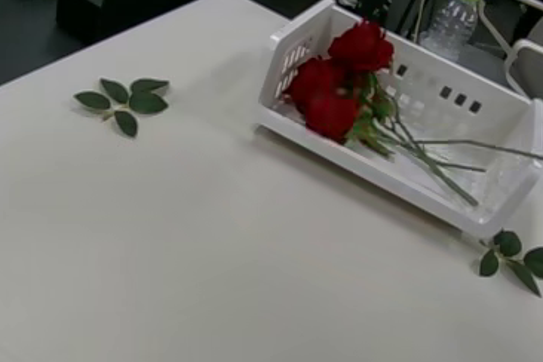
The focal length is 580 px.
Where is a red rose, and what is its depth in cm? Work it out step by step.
Position in the image: (367, 45)
Opposite edges: (343, 65), (385, 37)
Apparent span = sqrt((385 - 343)**2 + (65 - 37)**2) = 50 px
True span ~ 7.0 cm
Depth = focal length * true span / apparent span = 580 * 7.0 / 50 = 81.2 cm
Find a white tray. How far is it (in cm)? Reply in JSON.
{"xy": [428, 95], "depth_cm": 90.2}
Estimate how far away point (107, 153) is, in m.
0.662
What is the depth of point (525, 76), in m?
1.759
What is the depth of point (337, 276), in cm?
62.2
